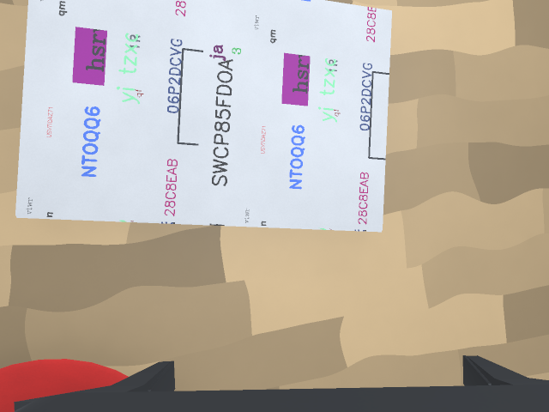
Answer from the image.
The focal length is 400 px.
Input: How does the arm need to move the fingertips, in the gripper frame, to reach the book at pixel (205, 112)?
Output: 6 cm to the left, 11 cm up, 9 cm forward
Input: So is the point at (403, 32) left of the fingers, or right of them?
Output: right
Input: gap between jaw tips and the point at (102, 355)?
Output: 17 cm
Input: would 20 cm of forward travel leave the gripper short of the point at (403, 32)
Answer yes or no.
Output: no
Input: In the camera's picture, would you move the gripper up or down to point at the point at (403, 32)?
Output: up
